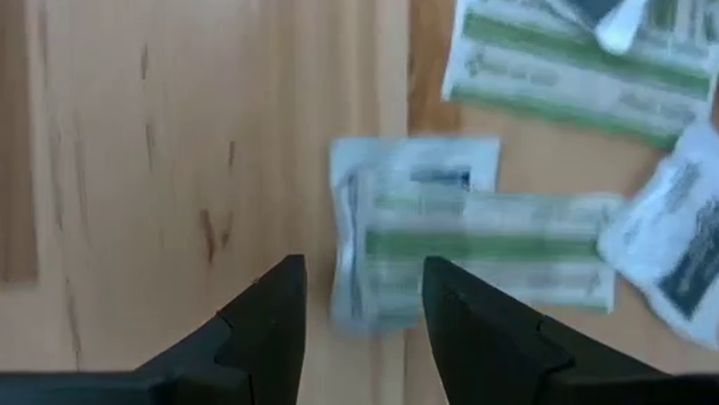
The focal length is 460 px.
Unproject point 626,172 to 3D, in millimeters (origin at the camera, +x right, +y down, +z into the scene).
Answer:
(79, -9, 140)

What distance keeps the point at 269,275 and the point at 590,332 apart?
0.345ft

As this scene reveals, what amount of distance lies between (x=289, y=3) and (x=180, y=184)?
0.049 metres

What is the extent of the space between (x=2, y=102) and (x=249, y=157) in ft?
0.170

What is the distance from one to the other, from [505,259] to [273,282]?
0.230ft

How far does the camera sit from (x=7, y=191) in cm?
9.0

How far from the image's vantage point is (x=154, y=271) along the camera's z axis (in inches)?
3.99

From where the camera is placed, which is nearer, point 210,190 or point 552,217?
point 210,190

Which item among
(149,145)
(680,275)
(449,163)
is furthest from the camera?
(680,275)

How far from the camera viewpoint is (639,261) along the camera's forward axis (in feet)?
0.471

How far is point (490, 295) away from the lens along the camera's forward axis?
0.085 m

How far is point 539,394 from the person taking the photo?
62 millimetres

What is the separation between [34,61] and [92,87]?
0.012 meters

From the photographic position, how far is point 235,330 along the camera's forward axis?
6.7cm

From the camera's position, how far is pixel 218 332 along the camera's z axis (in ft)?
0.219

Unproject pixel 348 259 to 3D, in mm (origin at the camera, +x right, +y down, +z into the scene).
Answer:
(-3, 14, 116)

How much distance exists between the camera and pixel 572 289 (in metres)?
0.137

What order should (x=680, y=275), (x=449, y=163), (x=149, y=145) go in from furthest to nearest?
(x=680, y=275) > (x=449, y=163) > (x=149, y=145)

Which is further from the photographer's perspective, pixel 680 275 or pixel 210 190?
pixel 680 275

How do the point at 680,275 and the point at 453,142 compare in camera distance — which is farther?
the point at 680,275

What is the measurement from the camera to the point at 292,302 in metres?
0.082

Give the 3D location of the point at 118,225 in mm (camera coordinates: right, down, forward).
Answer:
(-54, 5, 98)
